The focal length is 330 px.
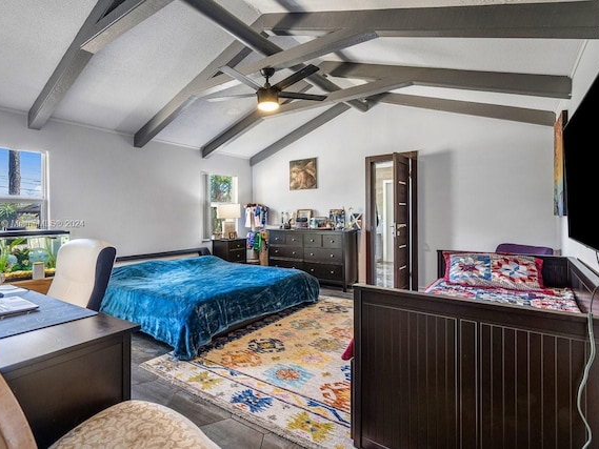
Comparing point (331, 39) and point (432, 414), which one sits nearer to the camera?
point (432, 414)

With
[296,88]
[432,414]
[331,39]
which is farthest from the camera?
[296,88]

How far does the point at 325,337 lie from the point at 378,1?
3.05m

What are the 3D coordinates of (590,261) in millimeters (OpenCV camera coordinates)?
(2215, 282, 2617)

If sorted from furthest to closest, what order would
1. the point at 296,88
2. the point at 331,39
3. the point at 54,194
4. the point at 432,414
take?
the point at 296,88
the point at 54,194
the point at 331,39
the point at 432,414

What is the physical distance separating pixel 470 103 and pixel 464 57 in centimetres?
171

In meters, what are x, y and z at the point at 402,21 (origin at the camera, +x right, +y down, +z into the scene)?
(0.81, -1.60, 2.65)

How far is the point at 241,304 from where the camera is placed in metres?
3.46

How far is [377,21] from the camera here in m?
2.76

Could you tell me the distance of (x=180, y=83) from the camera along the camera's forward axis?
4.21 metres

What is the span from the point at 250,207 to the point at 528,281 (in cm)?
493

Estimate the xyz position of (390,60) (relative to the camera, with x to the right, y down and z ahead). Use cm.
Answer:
(102, -186, 382)

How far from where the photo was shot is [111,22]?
268 cm

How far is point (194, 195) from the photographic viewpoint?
6035 mm

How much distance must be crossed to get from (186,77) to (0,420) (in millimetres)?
4167

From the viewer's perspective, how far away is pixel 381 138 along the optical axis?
573 cm

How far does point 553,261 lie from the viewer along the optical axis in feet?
10.8

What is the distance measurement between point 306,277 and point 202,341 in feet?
6.20

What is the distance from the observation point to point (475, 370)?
1482 millimetres

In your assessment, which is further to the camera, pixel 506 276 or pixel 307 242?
pixel 307 242

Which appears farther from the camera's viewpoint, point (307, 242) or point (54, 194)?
point (307, 242)

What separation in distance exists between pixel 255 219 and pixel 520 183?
4486 millimetres

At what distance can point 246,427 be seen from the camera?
202 cm
